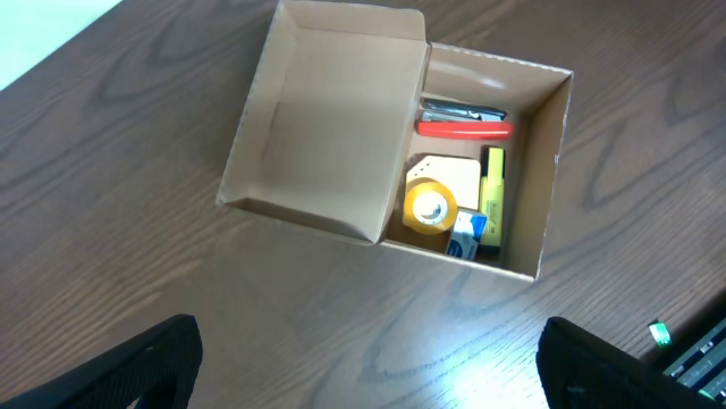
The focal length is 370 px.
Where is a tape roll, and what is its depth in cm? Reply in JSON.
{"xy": [429, 203], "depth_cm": 39.4}
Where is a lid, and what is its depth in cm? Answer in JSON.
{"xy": [321, 141], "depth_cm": 33.1}
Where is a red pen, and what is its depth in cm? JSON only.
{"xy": [470, 131], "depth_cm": 40.9}
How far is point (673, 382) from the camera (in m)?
0.062
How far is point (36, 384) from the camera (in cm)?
42.2
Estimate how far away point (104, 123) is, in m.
0.463
